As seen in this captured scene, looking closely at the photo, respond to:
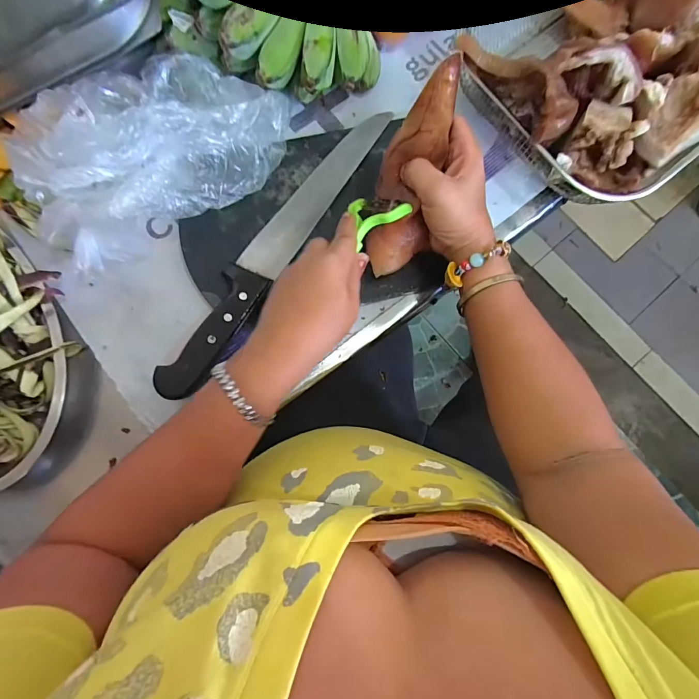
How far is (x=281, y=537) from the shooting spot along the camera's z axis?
0.17 metres

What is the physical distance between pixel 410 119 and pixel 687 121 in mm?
291

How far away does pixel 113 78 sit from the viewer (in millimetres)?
368

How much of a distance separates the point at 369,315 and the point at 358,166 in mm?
164

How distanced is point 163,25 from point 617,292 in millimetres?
1282

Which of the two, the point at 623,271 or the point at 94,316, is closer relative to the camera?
the point at 94,316

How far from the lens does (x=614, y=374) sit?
1052 mm

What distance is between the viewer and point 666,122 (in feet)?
1.23

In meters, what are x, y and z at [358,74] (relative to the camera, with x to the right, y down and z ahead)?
(0.009, -0.294, 0.399)

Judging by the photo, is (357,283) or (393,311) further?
(393,311)

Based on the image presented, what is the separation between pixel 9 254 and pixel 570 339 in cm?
120.0

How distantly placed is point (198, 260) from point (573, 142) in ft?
1.34

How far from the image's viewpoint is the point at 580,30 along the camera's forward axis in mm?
448

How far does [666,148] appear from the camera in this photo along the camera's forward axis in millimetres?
373

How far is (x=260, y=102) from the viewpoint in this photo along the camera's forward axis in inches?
13.69

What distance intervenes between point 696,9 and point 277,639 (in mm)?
688

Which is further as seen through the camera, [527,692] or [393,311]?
[393,311]

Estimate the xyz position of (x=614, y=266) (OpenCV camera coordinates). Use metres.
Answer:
(0.818, -0.256, 1.154)

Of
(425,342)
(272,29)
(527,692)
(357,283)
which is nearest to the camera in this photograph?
(527,692)

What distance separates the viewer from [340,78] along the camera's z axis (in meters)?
0.40

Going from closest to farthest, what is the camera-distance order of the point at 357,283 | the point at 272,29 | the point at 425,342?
1. the point at 357,283
2. the point at 272,29
3. the point at 425,342

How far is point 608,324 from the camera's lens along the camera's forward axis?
1081 millimetres

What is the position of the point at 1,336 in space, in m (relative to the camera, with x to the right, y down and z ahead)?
(-0.308, -0.012, 0.332)
